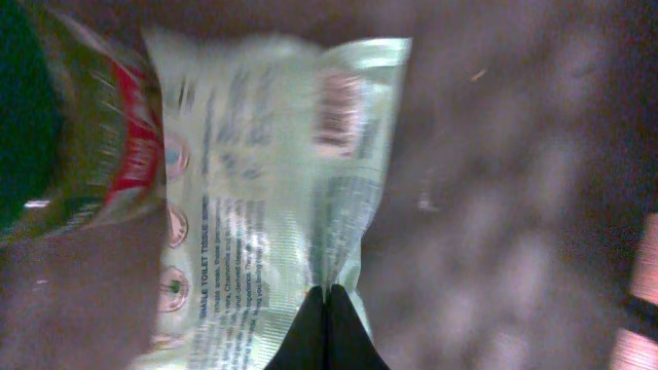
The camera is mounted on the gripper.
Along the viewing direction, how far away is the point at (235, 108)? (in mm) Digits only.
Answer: 128
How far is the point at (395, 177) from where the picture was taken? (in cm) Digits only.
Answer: 13.0
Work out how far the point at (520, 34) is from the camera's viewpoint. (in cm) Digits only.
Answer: 12.1
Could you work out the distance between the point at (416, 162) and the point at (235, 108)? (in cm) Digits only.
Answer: 7.3
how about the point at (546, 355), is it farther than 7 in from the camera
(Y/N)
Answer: N.
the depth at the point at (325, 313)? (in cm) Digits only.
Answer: 7.7
